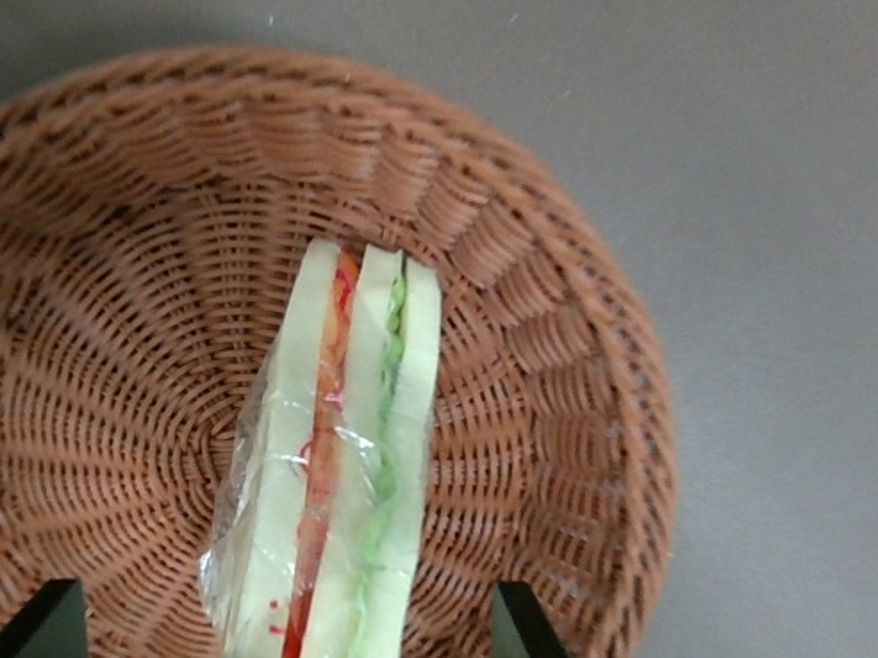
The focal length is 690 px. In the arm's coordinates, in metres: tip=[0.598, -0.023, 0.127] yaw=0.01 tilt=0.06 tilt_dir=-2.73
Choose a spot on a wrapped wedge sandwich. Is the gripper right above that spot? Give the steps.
Wrapped wedge sandwich: at (327, 503)
Spot straight below the gripper: (307, 538)
Gap right in the picture: about 0.005 m
Gap up in the picture: about 0.008 m
Picture right, in the arm's axes = (cos(yaw), sin(yaw)) = (cos(0.01), sin(0.01)) = (1.000, 0.010)
Picture up, in the arm's axes = (-sin(yaw), cos(yaw)) = (-0.010, 1.000)
Move = gap right * picture right + gap up * picture up = 0.005 * (1.000, 0.010) + 0.008 * (-0.010, 1.000) = (0.005, 0.008) m
Goal = tip + move = (0.598, -0.023) + (0.005, 0.008) = (0.603, -0.015) m
Distance to move = sqrt(0.005^2 + 0.008^2) = 0.009 m
Lined up (within 0.02 m)? 0.009 < 0.02, so yes
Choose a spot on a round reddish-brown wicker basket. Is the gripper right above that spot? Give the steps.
Round reddish-brown wicker basket: at (22, 380)
Spot straight below the gripper: (307, 538)
Gap right in the picture: about -0.123 m
Gap up in the picture: about 0.027 m
Picture right, in the arm's axes = (cos(yaw), sin(yaw)) = (cos(0.01), sin(0.01)) = (1.000, 0.010)
Picture up, in the arm's axes = (-sin(yaw), cos(yaw)) = (-0.010, 1.000)
Move = gap right * picture right + gap up * picture up = -0.123 * (1.000, 0.010) + 0.027 * (-0.010, 1.000) = (-0.123, 0.026) m
Goal = tip + move = (0.598, -0.023) + (-0.123, 0.026) = (0.475, 0.003) m
Distance to move = sqrt((-0.123)^2 + 0.026^2) = 0.126 m
Lined up (within 0.02 m)? 0.126 >= 0.02, so no
